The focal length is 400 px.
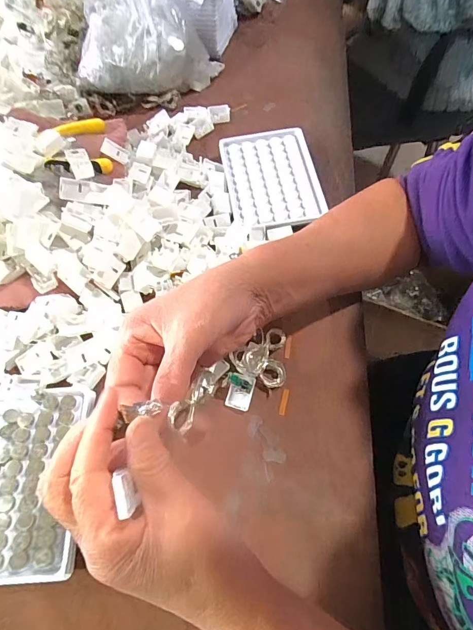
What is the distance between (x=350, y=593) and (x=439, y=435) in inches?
4.69

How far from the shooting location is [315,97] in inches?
20.48

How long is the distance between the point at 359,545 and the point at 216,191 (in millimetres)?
345

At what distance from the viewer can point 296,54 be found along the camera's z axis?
0.56 metres

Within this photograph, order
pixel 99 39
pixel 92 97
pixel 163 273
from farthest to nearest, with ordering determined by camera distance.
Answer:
1. pixel 92 97
2. pixel 99 39
3. pixel 163 273

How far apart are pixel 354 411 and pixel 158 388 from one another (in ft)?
0.56

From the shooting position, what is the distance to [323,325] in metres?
0.35

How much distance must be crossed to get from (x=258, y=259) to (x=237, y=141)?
245 millimetres

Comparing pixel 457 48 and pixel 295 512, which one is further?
pixel 457 48

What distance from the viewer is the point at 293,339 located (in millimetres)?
345

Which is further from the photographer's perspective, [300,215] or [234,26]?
[234,26]

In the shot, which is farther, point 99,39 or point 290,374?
point 99,39

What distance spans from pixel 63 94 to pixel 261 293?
43.2cm

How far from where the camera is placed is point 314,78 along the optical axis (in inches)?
21.35

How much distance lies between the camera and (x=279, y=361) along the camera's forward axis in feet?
1.07

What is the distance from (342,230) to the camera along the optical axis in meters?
0.31

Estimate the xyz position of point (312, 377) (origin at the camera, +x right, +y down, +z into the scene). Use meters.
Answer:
(0.065, 0.052, 0.326)

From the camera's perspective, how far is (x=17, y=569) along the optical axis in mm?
263

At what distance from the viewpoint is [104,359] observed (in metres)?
0.34

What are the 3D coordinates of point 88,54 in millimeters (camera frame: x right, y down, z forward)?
(-176, -313, 489)

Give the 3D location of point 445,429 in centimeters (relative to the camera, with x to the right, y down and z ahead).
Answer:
(14.2, 7.7, 25.9)

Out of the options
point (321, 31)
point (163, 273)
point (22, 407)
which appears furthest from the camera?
point (321, 31)

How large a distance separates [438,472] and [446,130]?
2.674ft
